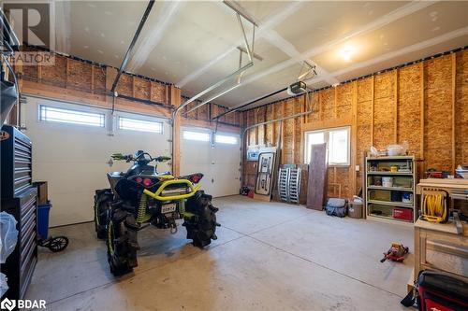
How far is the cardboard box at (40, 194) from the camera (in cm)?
296.5
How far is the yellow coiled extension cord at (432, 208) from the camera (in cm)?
192.0
